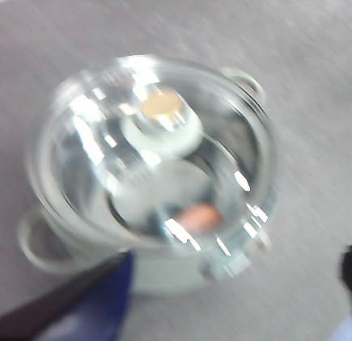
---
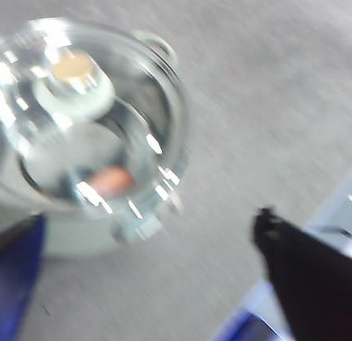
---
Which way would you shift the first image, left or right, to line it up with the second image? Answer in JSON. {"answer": "left"}
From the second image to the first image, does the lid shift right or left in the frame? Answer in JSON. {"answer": "right"}
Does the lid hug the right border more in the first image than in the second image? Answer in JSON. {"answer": "yes"}
